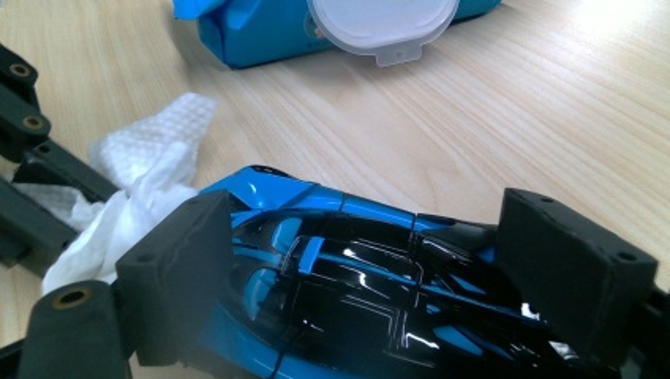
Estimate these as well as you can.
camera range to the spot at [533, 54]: 208 mm.
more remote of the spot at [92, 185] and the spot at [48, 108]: The spot at [48, 108].
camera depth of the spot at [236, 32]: 184 mm.
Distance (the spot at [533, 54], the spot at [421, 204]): 139 mm.
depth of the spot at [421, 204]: 144 mm.
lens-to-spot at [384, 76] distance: 199 mm.
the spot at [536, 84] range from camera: 191 mm.
